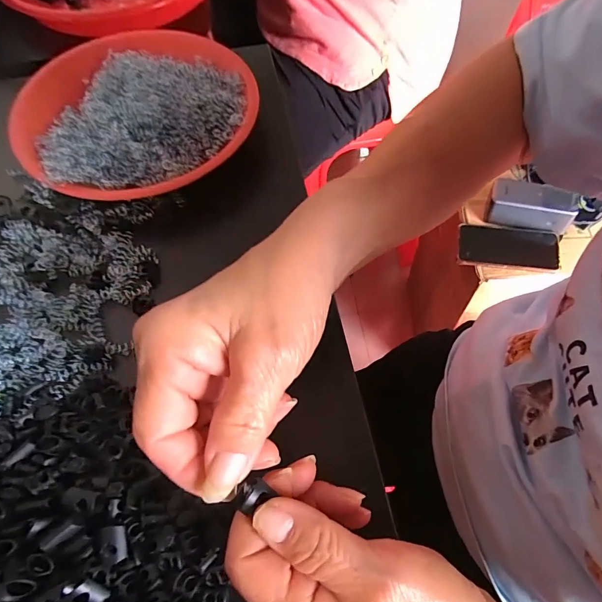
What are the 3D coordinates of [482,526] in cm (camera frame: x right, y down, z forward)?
(15.0, 18.7, 27.6)

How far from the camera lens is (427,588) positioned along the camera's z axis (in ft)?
0.433

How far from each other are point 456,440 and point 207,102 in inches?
14.00

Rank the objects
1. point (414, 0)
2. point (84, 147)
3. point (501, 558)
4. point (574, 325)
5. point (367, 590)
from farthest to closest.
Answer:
point (414, 0), point (84, 147), point (501, 558), point (574, 325), point (367, 590)

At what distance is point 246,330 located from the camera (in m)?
0.155

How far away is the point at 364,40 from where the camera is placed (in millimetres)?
705

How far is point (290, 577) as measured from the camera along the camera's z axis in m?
0.141

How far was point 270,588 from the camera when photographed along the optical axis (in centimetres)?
13.9

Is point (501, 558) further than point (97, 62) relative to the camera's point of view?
No

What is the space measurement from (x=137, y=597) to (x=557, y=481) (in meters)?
0.262

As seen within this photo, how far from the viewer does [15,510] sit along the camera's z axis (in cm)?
22.4

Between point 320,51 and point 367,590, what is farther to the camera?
point 320,51

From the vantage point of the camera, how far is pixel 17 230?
1.097ft

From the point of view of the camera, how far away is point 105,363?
27.6 centimetres

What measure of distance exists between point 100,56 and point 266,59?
153mm

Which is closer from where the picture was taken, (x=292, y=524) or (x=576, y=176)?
(x=292, y=524)

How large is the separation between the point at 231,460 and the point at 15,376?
20.2 centimetres

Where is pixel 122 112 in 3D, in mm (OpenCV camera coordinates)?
(-136, -142, 353)

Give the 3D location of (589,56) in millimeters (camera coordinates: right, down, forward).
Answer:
(160, -132, 218)

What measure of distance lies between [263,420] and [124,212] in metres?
0.245

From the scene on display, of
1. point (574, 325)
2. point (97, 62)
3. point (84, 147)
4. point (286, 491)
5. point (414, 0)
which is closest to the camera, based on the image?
point (286, 491)

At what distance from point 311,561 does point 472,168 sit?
258 mm

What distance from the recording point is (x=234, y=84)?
37.6 centimetres
